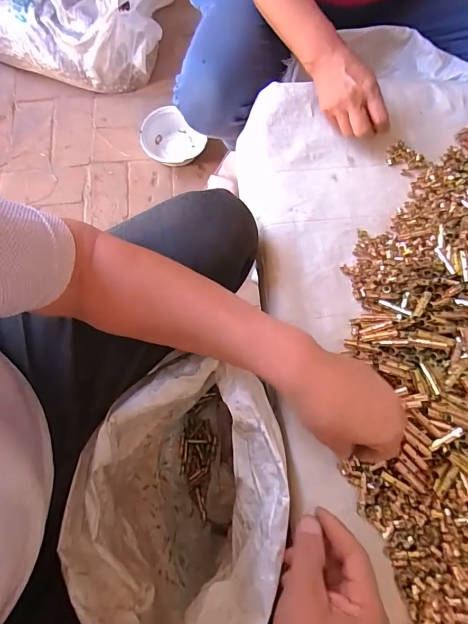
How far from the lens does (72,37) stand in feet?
2.916

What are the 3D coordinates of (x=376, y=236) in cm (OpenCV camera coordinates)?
(18.8, -10.5, 52.7)

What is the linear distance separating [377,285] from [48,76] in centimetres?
105.0

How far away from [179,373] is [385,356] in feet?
0.795

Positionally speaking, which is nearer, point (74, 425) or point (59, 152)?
point (74, 425)

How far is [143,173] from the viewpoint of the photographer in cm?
96.9

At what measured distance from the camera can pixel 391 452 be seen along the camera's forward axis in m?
0.377

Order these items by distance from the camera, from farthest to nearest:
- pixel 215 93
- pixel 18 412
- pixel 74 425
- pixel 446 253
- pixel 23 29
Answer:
pixel 23 29, pixel 215 93, pixel 446 253, pixel 74 425, pixel 18 412

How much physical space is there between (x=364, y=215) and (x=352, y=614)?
42.2 cm

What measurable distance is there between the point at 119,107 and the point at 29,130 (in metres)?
0.252

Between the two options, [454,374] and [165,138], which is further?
[165,138]

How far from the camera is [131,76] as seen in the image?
1.008 metres

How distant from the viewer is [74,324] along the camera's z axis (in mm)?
399

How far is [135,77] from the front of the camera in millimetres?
1015

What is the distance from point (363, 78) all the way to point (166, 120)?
0.622 meters

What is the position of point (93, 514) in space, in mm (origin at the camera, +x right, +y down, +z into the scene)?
(-160, 222, 455)

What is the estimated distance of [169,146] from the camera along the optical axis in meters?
0.996

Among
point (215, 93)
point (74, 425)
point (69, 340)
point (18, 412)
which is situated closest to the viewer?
point (18, 412)

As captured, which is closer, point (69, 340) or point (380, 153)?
point (69, 340)

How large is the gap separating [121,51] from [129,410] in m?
0.902

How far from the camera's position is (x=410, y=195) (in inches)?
21.71

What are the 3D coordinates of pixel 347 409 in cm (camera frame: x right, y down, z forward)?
(9.4, 7.8, 35.0)

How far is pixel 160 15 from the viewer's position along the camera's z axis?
1.063 metres
